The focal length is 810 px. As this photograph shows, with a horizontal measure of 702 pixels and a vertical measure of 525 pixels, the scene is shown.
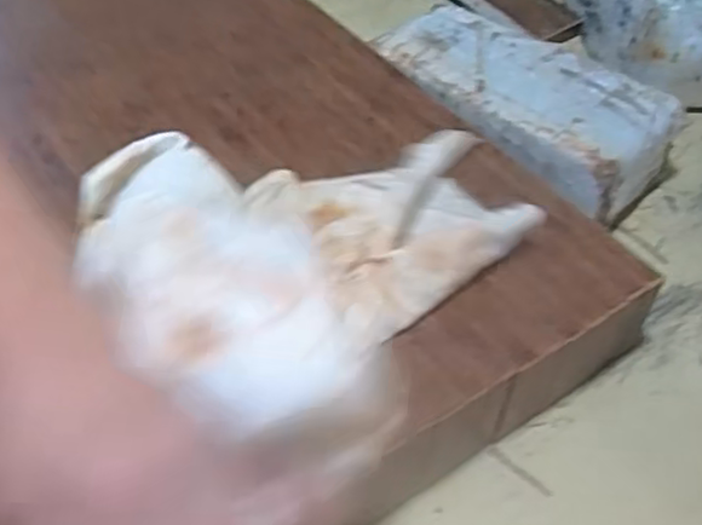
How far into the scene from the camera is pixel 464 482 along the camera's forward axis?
15.73 inches

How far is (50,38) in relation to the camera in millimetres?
548

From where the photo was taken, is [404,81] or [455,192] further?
[404,81]

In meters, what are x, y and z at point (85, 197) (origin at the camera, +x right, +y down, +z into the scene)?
(-0.130, -0.032, 0.400)

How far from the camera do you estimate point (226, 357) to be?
294mm

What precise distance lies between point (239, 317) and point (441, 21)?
375 millimetres

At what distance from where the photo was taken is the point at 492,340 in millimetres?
382

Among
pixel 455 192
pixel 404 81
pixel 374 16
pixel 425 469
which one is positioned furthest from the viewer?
pixel 374 16

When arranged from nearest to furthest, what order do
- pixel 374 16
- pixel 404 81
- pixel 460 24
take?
pixel 404 81
pixel 460 24
pixel 374 16

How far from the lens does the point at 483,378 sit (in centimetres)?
36.7

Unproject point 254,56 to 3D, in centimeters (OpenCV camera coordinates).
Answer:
(-6.5, -14.1, 54.3)

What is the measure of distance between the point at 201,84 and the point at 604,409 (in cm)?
31.3

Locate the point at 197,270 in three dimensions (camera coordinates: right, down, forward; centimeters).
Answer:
(-5.9, 0.3, 31.6)

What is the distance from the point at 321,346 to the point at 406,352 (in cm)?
8.9

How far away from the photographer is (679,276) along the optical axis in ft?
1.659

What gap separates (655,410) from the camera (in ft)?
1.434

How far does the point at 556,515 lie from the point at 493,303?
4.12 inches

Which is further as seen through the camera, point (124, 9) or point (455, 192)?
point (124, 9)

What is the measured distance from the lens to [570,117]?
0.514m

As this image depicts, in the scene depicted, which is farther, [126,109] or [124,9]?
[124,9]

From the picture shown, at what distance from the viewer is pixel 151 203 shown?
0.356 metres

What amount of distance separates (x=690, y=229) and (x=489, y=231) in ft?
0.705
